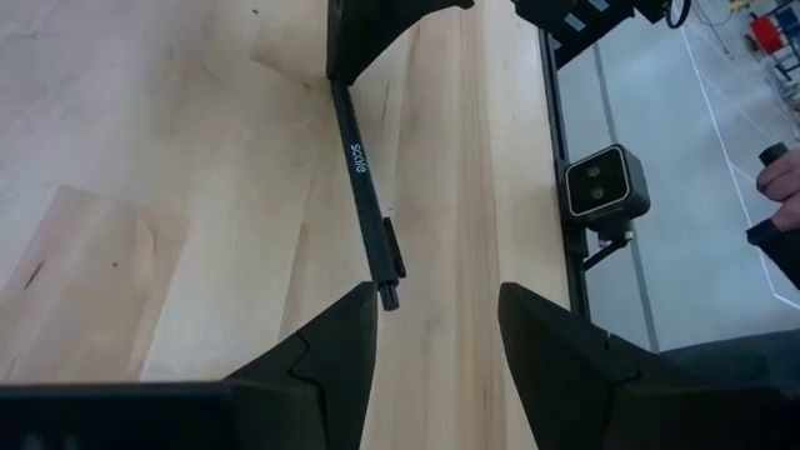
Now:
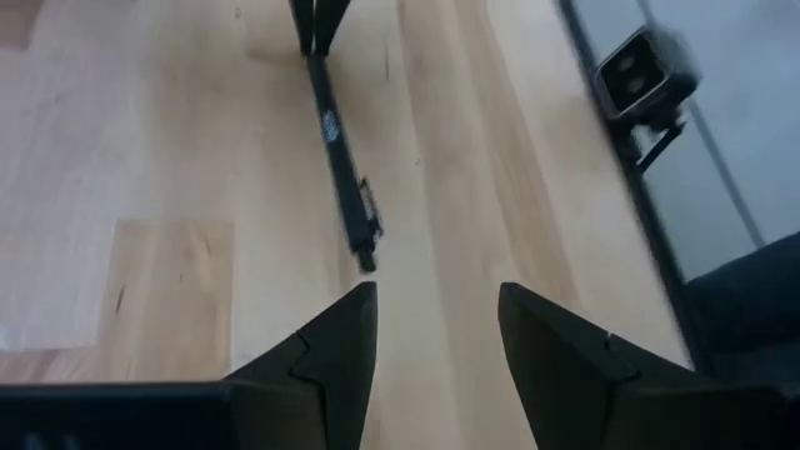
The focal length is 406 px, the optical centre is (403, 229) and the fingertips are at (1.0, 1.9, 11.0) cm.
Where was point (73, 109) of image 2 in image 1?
[47, 54]
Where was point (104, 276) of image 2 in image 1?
[23, 245]
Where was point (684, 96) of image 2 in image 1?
[634, 216]
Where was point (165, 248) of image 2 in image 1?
[106, 230]
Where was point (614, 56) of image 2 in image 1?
[583, 163]
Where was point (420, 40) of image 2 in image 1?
[422, 95]
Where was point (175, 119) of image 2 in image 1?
[159, 99]
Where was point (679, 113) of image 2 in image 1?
[628, 228]
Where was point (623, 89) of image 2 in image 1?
[586, 193]
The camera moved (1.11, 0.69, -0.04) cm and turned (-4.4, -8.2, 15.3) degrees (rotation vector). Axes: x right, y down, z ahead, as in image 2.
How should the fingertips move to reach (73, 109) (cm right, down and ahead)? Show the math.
Same point in image 1: (47, 54)
Lens distortion: small, but the parallax is too slight for a reliable depth
Estimated depth ≈ 16.9 cm
Right of the camera ≈ -14.0 cm
Down from the camera ≈ -5.1 cm
From the fingertips = (right, down, depth) - fingertips = (-14.0, -5.1, 16.9) - (1.0, 1.9, 11.0) = (-15.0, -7.0, 5.9) cm
Between the fingers? no
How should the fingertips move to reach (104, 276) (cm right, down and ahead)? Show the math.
Same point in image 1: (23, 245)
Lens distortion: small
With the camera's turn undone = (23, 245) rotated by (4.4, 8.2, -15.3) degrees = (133, 295)
Shift in x = 133 - 104 = 29 px
Pixels from centre = 133 - 403 = -270 px
Depth = (focal length * move right - pixels from centre * move ahead) / shift = (406 * 1.11 - (-270) * (-0.04)) / 29 = (450.66 - 10.8) / 29 = 439.86 / 29 = 15.2 cm
Right of the camera ≈ -11.4 cm
Down from the camera ≈ 1.8 cm
From the fingertips = (right, down, depth) - fingertips = (-11.4, 1.8, 15.2) - (1.0, 1.9, 11.0) = (-12.4, -0.1, 4.2) cm
Between the fingers? no
